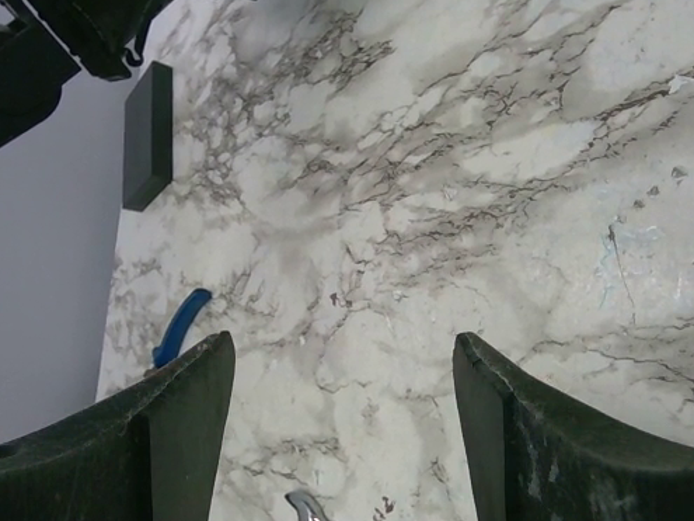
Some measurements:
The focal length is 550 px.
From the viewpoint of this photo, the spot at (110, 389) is 72.6 cm away.
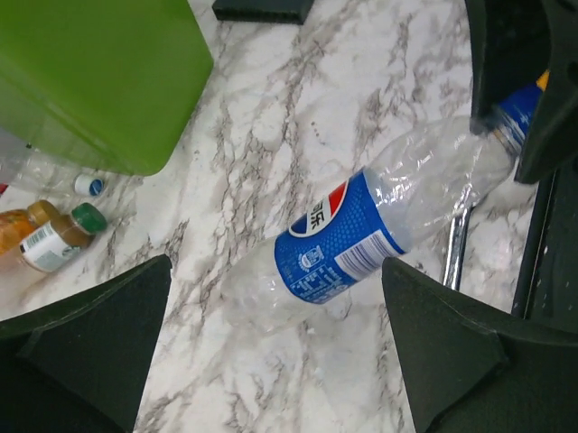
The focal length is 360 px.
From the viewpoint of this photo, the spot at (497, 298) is 34.9 cm away.
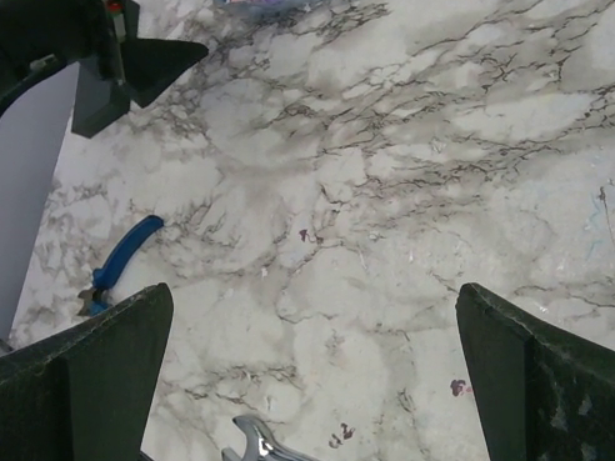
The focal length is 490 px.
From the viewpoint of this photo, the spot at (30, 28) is 33.6 cm away.
